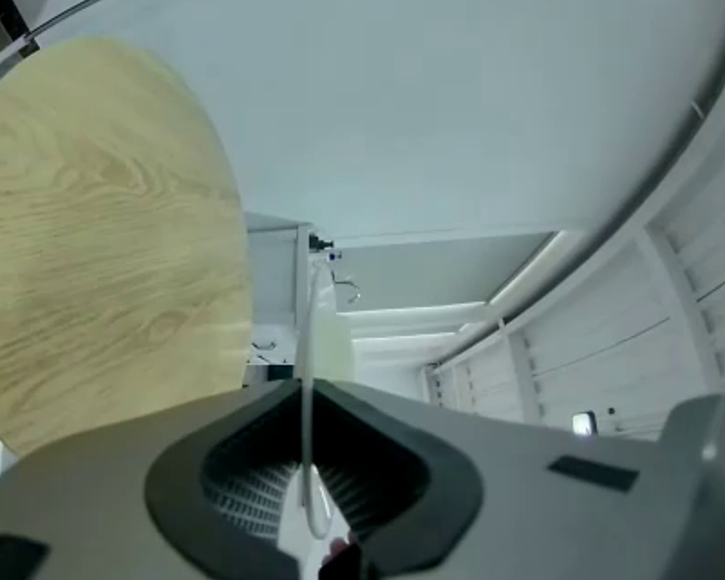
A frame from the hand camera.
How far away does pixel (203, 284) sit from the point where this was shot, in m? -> Around 0.368 meters.
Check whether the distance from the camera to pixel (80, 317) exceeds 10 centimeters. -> Yep.
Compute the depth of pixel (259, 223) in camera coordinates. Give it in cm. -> Around 111.3 centimeters.
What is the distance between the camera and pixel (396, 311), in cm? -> Looks like 276.6 centimeters.
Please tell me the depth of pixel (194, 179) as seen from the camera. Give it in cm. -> Approximately 34.5 centimeters.
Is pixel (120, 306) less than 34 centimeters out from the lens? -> Yep.
